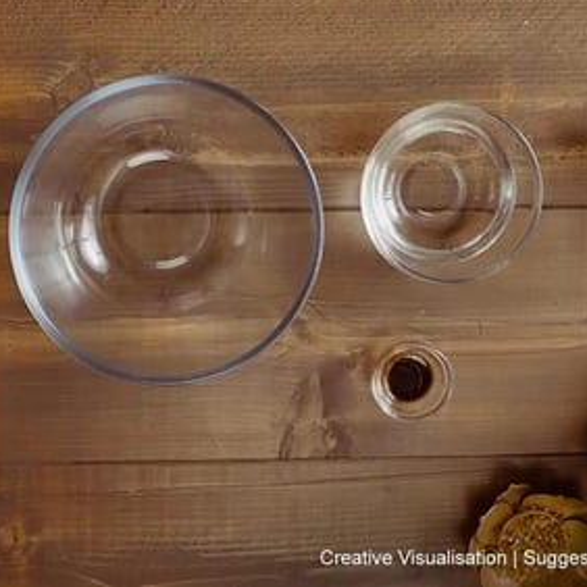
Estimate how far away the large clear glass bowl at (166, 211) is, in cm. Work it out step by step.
Edges: (7, 228), (324, 228)
Physical size ≈ 25.3 cm
Size in pixels = 324 - 7 = 317 px
Focal length ≈ 1310 px
Depth = focal length · physical size / size in pixels = 1310 · 25.3 / 317 = 104.6 cm
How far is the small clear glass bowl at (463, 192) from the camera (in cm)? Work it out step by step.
Edges: (358, 191), (545, 191)
Physical size ≈ 15.0 cm
Size in pixels = 545 - 358 = 187 px
Depth = focal length · physical size / size in pixels = 1310 · 15.0 / 187 = 105.1 cm
